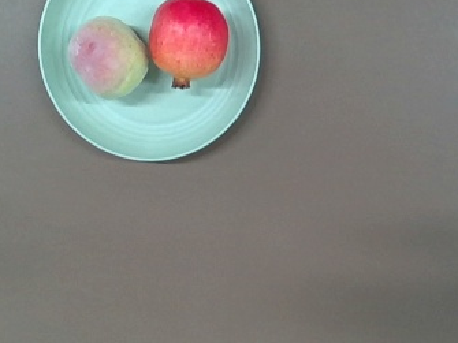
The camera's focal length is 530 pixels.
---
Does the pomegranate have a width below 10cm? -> yes
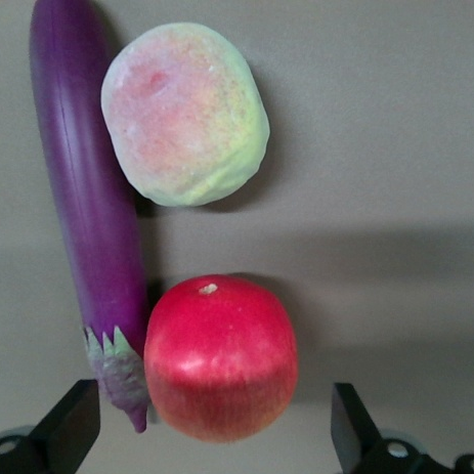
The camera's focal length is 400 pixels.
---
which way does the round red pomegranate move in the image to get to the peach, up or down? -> up
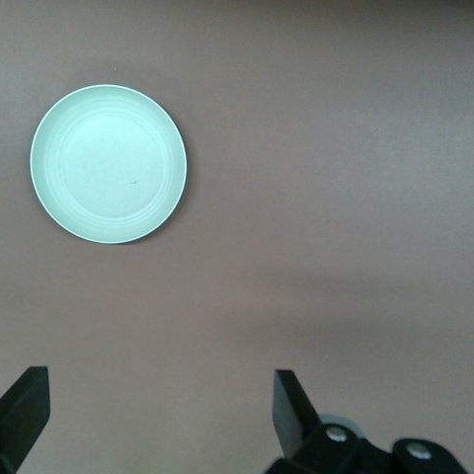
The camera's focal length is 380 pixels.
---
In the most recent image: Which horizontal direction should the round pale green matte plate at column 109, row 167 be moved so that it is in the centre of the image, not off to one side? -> right
